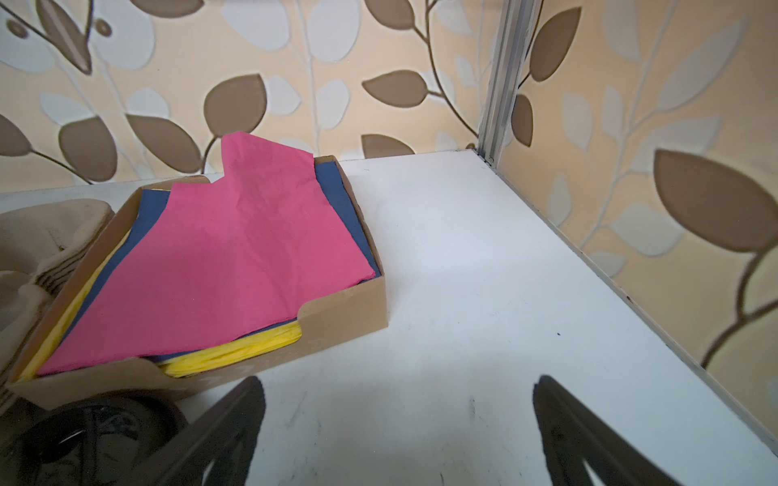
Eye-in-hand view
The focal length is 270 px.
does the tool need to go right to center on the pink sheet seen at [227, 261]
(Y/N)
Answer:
N
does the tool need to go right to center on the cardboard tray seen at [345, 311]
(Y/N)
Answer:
N
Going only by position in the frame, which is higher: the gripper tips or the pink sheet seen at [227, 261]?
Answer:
the pink sheet seen at [227, 261]
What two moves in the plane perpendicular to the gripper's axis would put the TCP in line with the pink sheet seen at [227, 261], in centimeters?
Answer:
13.6 centimeters left; 2.4 centimeters down
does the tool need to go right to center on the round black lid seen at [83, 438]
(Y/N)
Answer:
N
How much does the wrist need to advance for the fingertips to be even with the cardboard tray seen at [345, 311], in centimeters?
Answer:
9.0 centimeters
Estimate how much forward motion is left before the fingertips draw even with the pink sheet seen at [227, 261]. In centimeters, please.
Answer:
12.4 centimeters
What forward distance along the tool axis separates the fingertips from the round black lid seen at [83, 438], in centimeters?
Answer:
2.0 centimeters
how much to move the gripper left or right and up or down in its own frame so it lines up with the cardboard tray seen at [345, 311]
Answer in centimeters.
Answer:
3.7 centimeters left; 4.3 centimeters down
